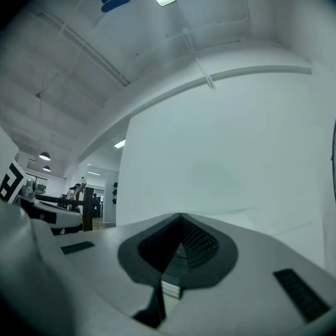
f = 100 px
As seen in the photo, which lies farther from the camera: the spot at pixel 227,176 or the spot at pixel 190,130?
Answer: I'd go with the spot at pixel 190,130.
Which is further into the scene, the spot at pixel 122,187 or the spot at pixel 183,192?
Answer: The spot at pixel 122,187 sits farther back.
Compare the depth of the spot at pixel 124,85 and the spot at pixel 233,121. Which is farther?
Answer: I'd go with the spot at pixel 124,85.
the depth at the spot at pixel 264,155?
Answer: The depth is 37.2 centimeters.
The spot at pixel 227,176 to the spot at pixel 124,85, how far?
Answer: Just about 252.1 centimeters.
